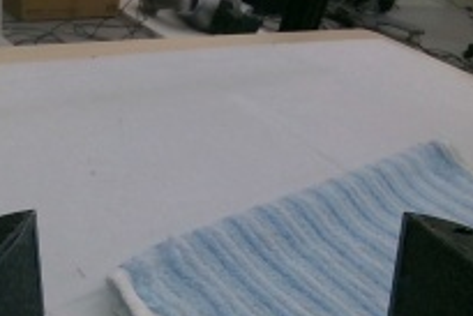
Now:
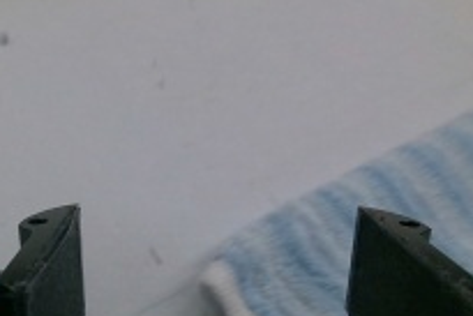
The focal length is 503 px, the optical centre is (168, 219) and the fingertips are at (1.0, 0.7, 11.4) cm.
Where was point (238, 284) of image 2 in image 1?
[132, 282]
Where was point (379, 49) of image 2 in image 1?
[250, 150]
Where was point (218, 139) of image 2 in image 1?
[127, 202]
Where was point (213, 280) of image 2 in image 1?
[115, 277]
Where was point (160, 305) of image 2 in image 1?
[83, 300]
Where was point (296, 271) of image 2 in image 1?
[172, 276]
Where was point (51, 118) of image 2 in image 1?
[14, 192]
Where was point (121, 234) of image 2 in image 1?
[58, 260]
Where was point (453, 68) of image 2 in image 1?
[301, 161]
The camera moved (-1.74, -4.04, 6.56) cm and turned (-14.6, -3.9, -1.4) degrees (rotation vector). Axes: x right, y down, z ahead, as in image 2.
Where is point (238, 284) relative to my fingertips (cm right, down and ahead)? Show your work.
Same point in image 1: (132, 282)
Lens distortion: small
Corrected for the turn = (132, 282) rotated by (14.6, 3.9, 1.4) degrees = (167, 153)
Parallax in y = 153 - 284 = -131 px
Pixels from centre = 153 - 219 = -66 px
Depth = (focal length * move down - pixels from centre * move ahead) / parallax = (503 * (-4.04) - (-66) * 6.56) / (-131) = (-2032.12 - (-432.96)) / (-131) = -1599.16 / (-131) = 12.2 cm
Right of the camera = (x - centre x) * depth / focal length = (238 - 168) * 12.2 / 503 = 1.7 cm
Down from the camera = (y - centre y) * depth / focal length = (284 - 219) * 12.2 / 503 = 1.6 cm
From the fingertips = (right, down, depth) - fingertips = (1.7, 1.6, 12.2) - (1.0, 0.7, 11.4) = (0.7, 0.9, 0.8) cm
Between the fingers? maybe
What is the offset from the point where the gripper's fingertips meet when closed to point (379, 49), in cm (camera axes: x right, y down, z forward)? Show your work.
Same point in image 1: (250, 150)
Lens distortion: small
Corrected for the turn = (250, 150) rotated by (14.6, 3.9, 1.4) degrees = (296, 12)
Parallax in x = 296 - 379 = -83 px
Pixels from centre = 296 - 168 = 128 px
Depth = (focal length * move right - pixels from centre * move ahead) / parallax = (503 * (-1.74) - 128 * 6.56) / (-83) = (-875.22 - 839.68) / (-83) = -1714.9 / (-83) = 20.7 cm
Right of the camera = (x - centre x) * depth / focal length = (379 - 168) * 20.7 / 503 = 8.7 cm
Down from the camera = (y - centre y) * depth / focal length = (49 - 219) * 20.7 / 503 = -7.0 cm
From the fingertips = (right, down, depth) - fingertips = (8.7, -7.0, 20.7) - (1.0, 0.7, 11.4) = (7.7, -7.7, 9.3) cm
Between the fingers? no
